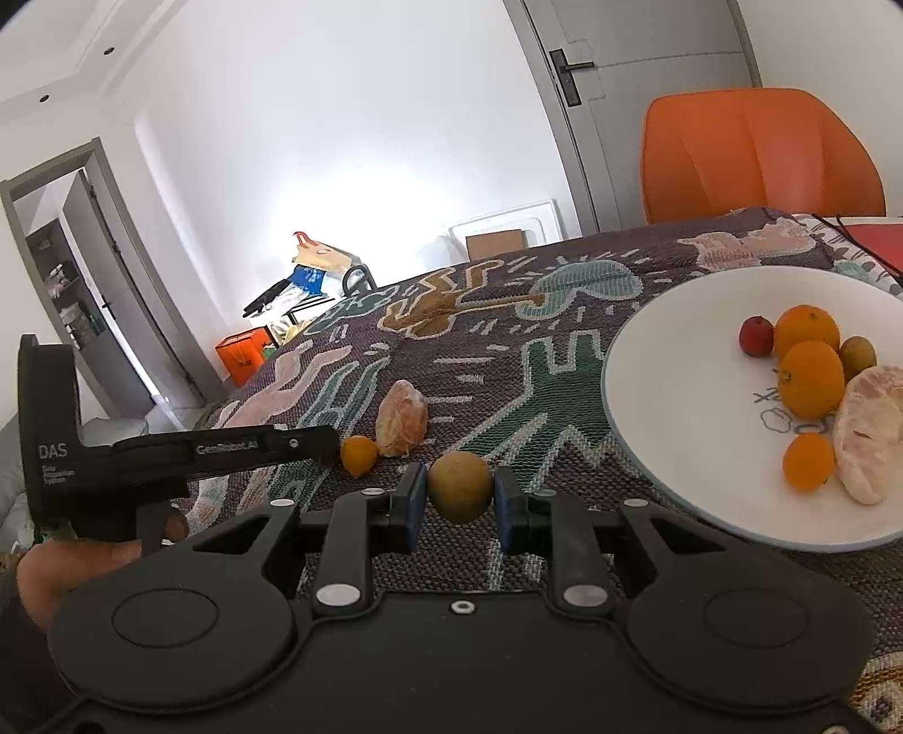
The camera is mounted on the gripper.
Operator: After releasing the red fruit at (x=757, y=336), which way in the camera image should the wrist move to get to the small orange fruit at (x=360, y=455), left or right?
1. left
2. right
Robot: 1
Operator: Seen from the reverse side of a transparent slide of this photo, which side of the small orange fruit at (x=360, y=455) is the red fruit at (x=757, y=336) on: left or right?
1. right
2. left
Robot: 2
